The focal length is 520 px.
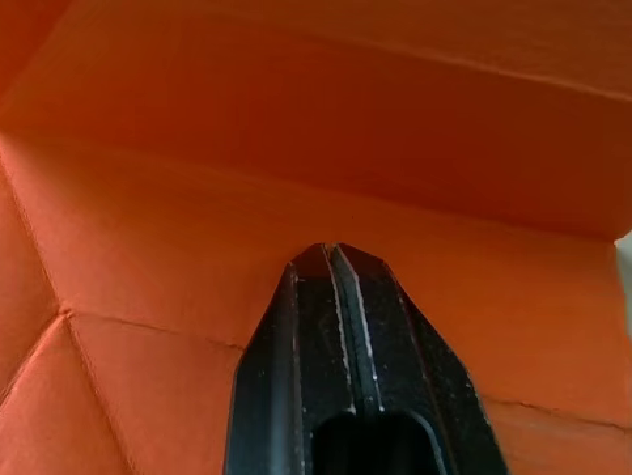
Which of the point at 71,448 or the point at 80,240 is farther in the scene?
the point at 80,240

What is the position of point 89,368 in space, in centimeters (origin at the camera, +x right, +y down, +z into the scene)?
(-3.7, 2.2, 8.3)

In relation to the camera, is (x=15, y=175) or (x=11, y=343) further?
(x=15, y=175)

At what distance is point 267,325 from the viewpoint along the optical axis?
2.83 inches

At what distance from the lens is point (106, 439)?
77 millimetres

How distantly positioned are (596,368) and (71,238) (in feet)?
0.33

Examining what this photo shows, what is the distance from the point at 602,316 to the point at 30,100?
12.4cm

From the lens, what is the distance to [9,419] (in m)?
0.07

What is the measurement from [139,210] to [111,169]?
0.01 metres

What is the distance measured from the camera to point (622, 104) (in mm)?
80

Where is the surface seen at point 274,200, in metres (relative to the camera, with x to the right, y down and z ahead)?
(-0.009, -0.008, 0.108)

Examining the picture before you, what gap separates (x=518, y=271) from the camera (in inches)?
4.13

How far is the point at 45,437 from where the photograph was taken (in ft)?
0.24

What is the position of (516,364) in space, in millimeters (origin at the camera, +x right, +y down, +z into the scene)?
(36, 23, 93)

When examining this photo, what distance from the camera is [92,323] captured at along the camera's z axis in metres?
0.09

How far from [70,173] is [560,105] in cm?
9.5

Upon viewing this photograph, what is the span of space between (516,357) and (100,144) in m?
0.10

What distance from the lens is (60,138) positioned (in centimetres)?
11.1

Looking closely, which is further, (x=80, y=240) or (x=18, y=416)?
(x=80, y=240)

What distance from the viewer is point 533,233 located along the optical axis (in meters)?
0.11
